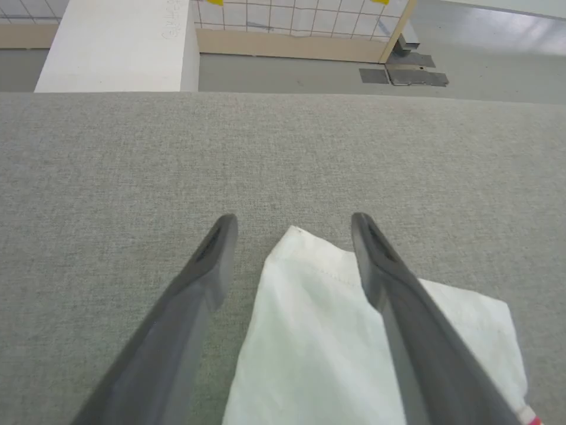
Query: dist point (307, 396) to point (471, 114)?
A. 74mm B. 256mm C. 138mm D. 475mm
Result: B
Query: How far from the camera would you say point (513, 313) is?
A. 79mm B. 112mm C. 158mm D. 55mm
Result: C
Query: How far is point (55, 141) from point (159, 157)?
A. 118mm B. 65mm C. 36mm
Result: B
